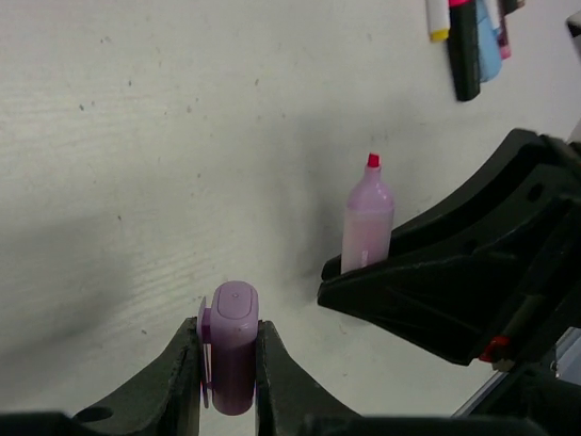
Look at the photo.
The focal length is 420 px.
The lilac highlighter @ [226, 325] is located 0.033 m from the end effector's fingertips.
